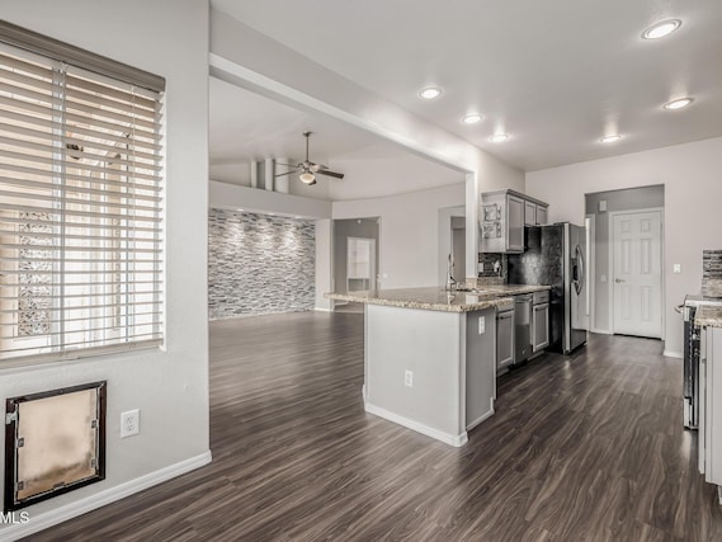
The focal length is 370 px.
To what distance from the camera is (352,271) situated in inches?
404

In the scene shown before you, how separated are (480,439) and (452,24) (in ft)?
9.13

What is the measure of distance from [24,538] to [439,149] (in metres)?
4.40

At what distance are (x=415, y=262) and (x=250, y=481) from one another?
258 inches

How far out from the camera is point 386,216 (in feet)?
28.4

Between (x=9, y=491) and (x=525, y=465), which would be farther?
(x=525, y=465)

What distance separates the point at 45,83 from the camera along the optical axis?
5.30ft

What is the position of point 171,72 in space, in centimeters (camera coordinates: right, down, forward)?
(-103, -108, 199)

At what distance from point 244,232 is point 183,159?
21.3 ft

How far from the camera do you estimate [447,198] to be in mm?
7630

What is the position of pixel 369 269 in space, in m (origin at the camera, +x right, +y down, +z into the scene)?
(0.24, -0.04, 10.50)

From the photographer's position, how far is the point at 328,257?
31.1 feet

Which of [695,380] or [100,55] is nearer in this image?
[100,55]

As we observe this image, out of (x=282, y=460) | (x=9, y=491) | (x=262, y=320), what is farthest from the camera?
(x=262, y=320)

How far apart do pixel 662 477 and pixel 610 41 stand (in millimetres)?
2803

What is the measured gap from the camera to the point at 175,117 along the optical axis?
2.00m

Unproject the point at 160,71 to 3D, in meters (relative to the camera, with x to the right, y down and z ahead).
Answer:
(-1.07, -1.06, 1.95)

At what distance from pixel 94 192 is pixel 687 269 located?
20.3 ft

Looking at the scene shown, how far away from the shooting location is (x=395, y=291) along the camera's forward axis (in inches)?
137

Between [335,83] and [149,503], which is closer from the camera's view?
[149,503]

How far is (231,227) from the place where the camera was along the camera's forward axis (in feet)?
26.5

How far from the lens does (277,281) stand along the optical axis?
9005 millimetres

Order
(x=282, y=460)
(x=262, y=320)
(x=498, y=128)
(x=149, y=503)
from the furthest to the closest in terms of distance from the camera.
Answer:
(x=262, y=320)
(x=498, y=128)
(x=282, y=460)
(x=149, y=503)
